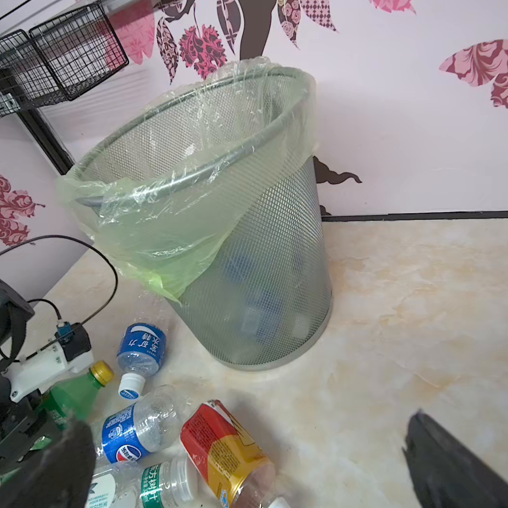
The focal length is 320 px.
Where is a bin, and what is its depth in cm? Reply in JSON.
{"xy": [190, 196], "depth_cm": 23.7}
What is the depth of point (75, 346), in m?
0.39
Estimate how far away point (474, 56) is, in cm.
42.1
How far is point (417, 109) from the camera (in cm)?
48.1
